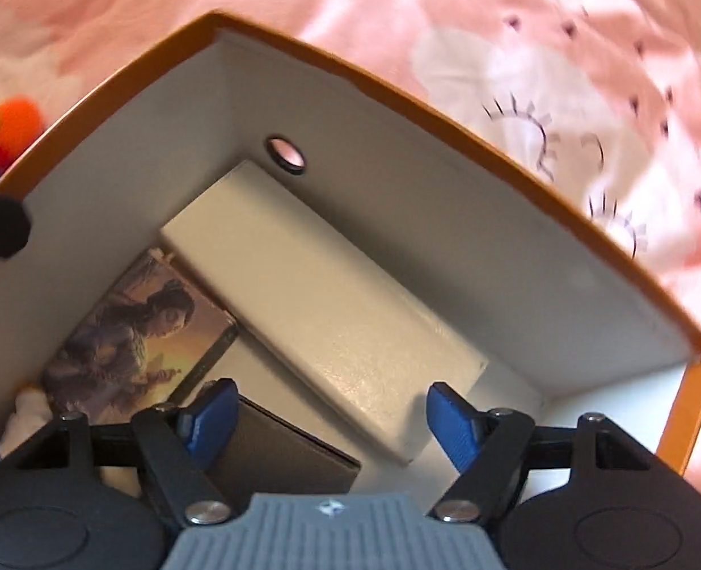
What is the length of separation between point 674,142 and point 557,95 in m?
0.145

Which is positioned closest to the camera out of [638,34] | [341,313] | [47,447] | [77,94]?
[47,447]

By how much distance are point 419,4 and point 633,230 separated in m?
0.223

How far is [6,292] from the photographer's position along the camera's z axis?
0.398ft

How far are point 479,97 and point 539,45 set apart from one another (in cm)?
8.0

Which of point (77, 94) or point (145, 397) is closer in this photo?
point (145, 397)

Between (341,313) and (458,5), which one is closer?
(341,313)

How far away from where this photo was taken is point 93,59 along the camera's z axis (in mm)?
239

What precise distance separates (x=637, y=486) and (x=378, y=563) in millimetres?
47

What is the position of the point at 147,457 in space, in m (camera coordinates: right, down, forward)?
(-0.037, 0.032, 0.068)

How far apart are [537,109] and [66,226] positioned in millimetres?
284

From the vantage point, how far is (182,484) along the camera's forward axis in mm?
60

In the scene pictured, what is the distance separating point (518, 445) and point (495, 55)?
10.81 inches

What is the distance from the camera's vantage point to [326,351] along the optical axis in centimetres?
14.6

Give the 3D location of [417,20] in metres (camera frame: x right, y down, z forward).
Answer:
(0.049, -0.189, 0.260)

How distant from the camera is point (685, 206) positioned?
24.9 cm

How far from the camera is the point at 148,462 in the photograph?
0.218 feet

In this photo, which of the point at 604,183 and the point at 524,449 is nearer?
the point at 524,449

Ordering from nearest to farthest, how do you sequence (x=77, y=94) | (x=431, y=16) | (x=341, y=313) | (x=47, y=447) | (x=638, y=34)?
1. (x=47, y=447)
2. (x=341, y=313)
3. (x=77, y=94)
4. (x=431, y=16)
5. (x=638, y=34)

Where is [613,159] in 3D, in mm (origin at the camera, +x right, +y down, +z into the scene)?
(198, -94, 265)

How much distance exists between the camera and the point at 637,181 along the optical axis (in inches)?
10.34

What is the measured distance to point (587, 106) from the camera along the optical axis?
0.263 metres

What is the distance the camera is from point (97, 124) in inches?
4.87
